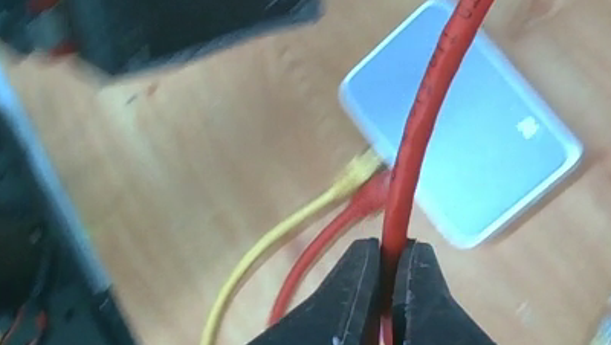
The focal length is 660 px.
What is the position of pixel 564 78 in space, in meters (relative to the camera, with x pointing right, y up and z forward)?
(0.122, 0.044, 0.294)

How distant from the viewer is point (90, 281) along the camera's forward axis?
41.4cm

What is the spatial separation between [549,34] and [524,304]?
12.9 centimetres

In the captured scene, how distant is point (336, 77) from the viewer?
349mm

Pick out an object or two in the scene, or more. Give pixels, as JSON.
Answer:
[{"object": "red cable", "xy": [454, 61]}]

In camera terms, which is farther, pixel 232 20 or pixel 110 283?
pixel 110 283

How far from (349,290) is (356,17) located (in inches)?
10.16

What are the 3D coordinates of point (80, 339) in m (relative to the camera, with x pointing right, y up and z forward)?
(-0.130, -0.098, 0.406)

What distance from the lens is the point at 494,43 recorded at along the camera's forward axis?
311 mm

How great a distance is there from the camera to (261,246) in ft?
1.18

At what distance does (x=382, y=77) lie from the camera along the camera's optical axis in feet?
1.03

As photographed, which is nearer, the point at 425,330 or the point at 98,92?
the point at 425,330

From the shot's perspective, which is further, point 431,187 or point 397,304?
point 431,187

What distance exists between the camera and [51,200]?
433mm

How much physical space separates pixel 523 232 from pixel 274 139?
0.14 metres

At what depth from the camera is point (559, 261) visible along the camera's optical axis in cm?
29.0

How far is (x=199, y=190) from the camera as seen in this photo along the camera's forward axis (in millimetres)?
384

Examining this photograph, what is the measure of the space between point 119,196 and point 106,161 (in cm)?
2.4
